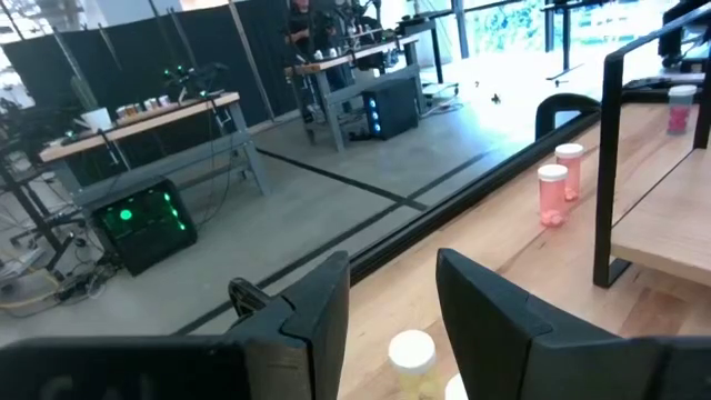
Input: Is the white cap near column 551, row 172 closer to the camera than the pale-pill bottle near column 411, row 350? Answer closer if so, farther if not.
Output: farther
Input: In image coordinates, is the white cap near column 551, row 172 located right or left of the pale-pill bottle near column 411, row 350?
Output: right
